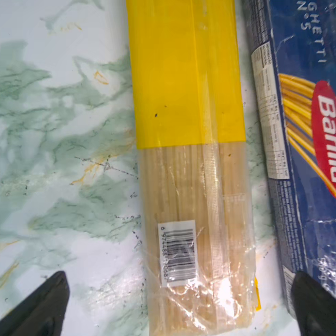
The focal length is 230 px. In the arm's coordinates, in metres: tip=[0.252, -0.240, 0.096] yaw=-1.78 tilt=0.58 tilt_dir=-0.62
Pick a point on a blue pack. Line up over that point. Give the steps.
Blue pack: pixel (308, 139)
Spot straight below the gripper: (153, 240)
Gap right in the picture ≈ 0.113 m
Gap up in the picture ≈ 0.064 m
Picture right, in the arm's axes = (cos(yaw), sin(yaw)) = (cos(-1.78), sin(-1.78)) = (-0.208, -0.978)
Picture up, in the arm's axes = (-sin(yaw), cos(yaw)) = (0.978, -0.208)
Move = gap right × picture right + gap up × picture up = 0.113 × (-0.208, -0.978) + 0.064 × (0.978, -0.208) = (0.039, -0.124) m
Target = tip + move = (0.252, -0.240) + (0.039, -0.124) = (0.291, -0.364) m
Distance to move = √(0.039² + (-0.124)²) = 0.130 m
Already lined up (within 0.02 m)? 0.130 ≥ 0.02, so no
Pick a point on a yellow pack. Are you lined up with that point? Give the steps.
Yellow pack: pixel (187, 68)
Spot straight below the gripper: (153, 240)
Gap right in the picture ≈ 0.022 m
Gap up in the picture ≈ 0.109 m
Picture right, in the arm's axes = (cos(yaw), sin(yaw)) = (cos(-1.78), sin(-1.78)) = (-0.208, -0.978)
Picture up, in the arm's axes = (-sin(yaw), cos(yaw)) = (0.978, -0.208)
Move = gap right × picture right + gap up × picture up = 0.022 × (-0.208, -0.978) + 0.109 × (0.978, -0.208) = (0.102, -0.044) m
Target = tip + move = (0.252, -0.240) + (0.102, -0.044) = (0.354, -0.284) m
Distance to move = √(0.102² + (-0.044)²) = 0.111 m
Lined up (within 0.02 m)? 0.111 ≥ 0.02, so no
